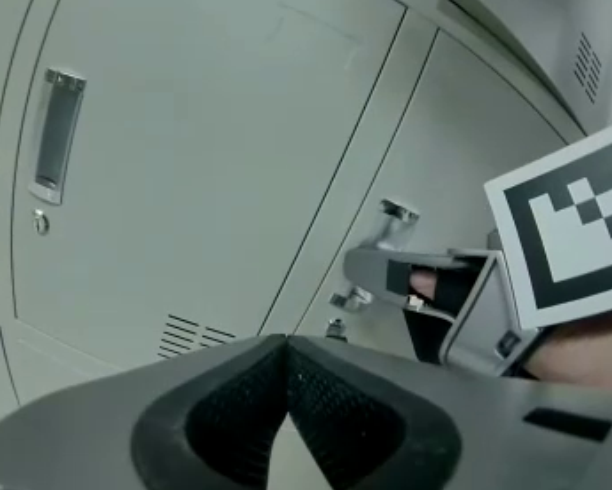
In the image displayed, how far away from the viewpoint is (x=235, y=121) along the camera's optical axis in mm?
170

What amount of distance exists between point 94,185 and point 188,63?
4.73 inches

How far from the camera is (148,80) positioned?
147 millimetres

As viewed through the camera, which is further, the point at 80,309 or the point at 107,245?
the point at 80,309

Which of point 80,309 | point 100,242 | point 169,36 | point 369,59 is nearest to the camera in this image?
point 169,36

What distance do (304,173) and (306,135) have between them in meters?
0.028

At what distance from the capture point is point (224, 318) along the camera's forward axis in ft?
0.781

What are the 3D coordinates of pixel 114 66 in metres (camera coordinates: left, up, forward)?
(0.136, 0.124, 0.137)

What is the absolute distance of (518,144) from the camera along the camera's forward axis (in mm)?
213

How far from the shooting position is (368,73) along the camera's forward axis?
16.9cm

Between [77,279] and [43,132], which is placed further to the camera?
[77,279]

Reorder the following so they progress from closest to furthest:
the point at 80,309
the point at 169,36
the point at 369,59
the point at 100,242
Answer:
the point at 169,36 → the point at 369,59 → the point at 100,242 → the point at 80,309

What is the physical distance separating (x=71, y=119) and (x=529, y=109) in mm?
404

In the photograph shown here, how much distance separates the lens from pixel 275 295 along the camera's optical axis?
23.5 centimetres

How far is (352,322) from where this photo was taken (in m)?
0.263

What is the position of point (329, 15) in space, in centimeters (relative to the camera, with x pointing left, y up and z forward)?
(-1.9, 16.0, 14.7)

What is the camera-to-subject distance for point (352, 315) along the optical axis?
0.851ft

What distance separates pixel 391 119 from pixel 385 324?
0.197 m

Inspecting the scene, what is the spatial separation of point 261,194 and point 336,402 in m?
0.150

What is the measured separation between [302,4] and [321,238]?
178 millimetres

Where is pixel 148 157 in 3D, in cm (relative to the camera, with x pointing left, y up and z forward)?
(11.6, 6.2, 17.0)

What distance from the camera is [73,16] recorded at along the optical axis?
11.2 cm
